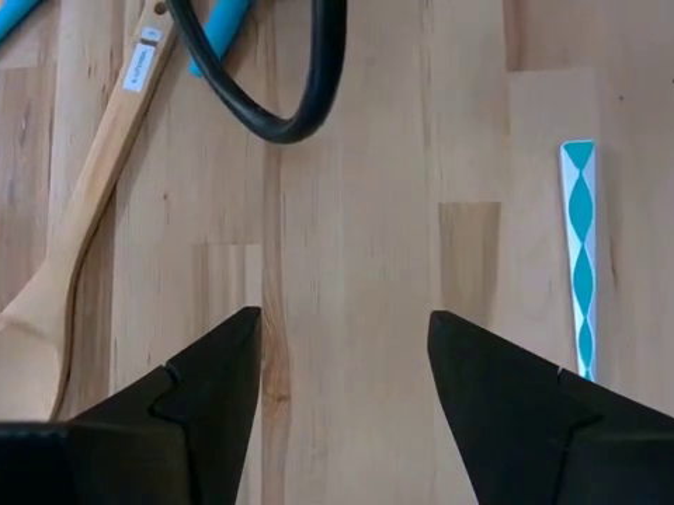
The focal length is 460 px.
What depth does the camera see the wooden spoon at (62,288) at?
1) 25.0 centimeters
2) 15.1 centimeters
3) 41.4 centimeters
1)
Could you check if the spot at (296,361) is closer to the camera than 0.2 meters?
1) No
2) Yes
1)
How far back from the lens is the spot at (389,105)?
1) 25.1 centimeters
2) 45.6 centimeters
1)
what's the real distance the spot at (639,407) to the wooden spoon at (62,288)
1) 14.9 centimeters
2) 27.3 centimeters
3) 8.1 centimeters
2)
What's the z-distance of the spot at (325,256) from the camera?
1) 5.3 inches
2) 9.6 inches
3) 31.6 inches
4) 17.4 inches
2)
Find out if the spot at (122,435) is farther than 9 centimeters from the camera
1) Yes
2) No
2)
